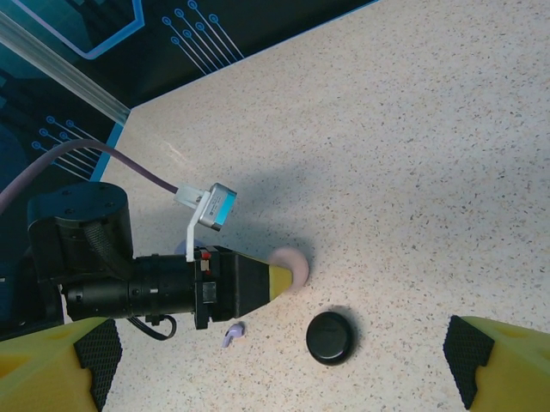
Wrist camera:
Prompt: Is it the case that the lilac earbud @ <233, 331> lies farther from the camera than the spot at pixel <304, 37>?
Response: no

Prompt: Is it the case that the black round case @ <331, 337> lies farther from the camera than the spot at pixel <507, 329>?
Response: yes

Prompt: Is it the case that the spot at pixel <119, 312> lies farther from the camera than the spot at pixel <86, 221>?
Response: yes

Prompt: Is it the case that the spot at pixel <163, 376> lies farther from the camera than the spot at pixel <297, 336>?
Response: yes

